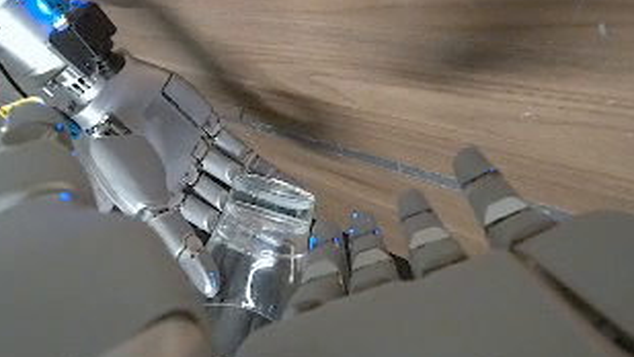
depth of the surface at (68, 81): Around 28.7cm.
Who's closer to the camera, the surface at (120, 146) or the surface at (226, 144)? The surface at (120, 146).
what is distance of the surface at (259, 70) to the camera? Around 37.8cm.
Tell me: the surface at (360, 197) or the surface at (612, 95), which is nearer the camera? The surface at (612, 95).
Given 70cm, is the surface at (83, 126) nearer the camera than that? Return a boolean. True
